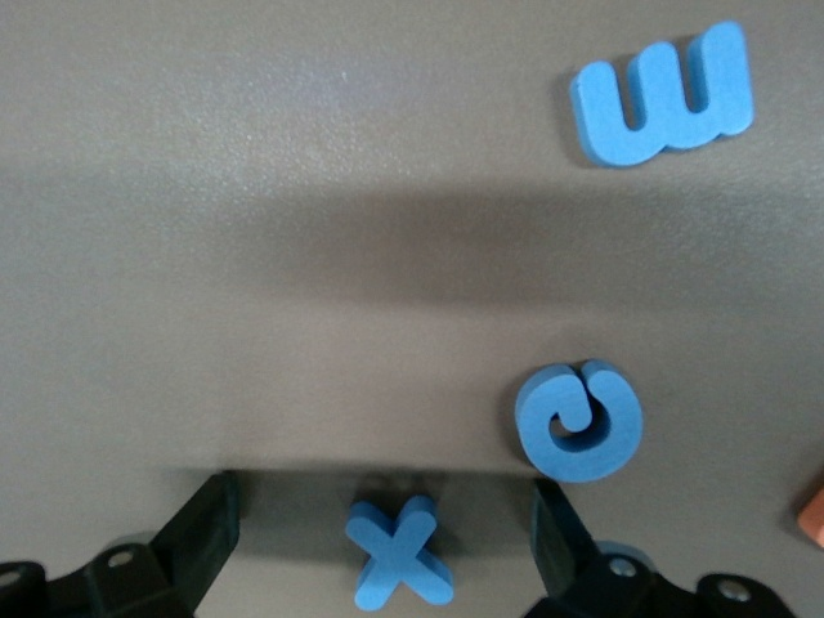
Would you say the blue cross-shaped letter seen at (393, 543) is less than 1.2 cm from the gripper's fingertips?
No

